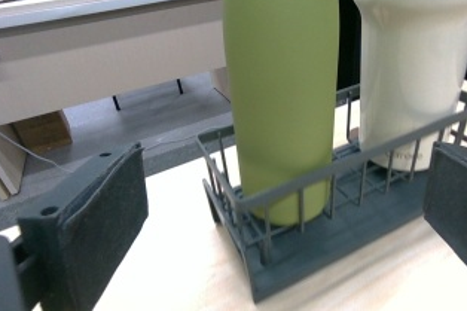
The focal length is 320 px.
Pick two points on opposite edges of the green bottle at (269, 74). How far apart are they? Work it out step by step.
Actual size ≈ 6.2 cm
Edges: (229, 74), (335, 74)
Size in pixels = 335 - 229 = 106 px
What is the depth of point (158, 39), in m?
1.42
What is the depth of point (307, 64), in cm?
17.4
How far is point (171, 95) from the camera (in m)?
2.20
